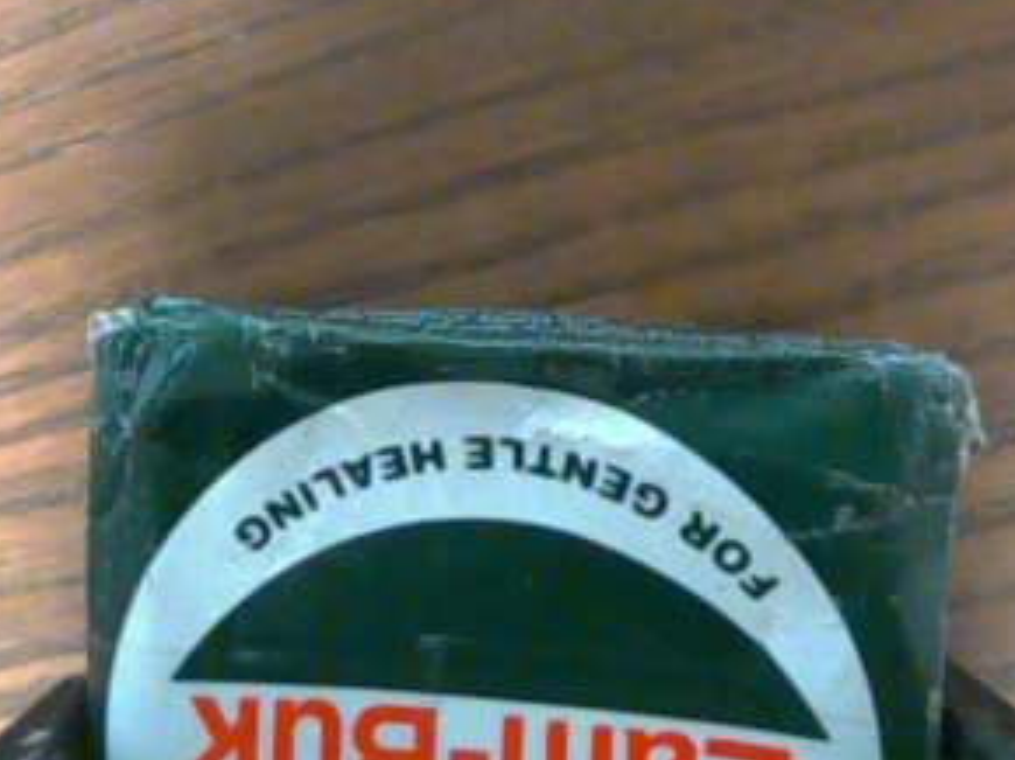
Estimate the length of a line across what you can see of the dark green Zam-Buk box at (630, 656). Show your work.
Physical span ~ 5.9 cm
Endpoints: (94, 634), (940, 669)
Apparent span = sqrt((940 - 94)**2 + (669 - 634)**2) = 847 px
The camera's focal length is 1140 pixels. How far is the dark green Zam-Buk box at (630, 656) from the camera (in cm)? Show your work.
Depth = focal length * physical span / apparent span = 1140 * 5.9 / 847 = 7.9 cm
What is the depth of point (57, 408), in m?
0.111
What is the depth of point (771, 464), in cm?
7.6
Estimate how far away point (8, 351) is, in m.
0.112
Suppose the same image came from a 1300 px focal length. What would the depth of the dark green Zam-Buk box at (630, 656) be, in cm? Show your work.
Depth = focal length * physical span / apparent span = 1300 * 5.9 / 847 = 9.1 cm
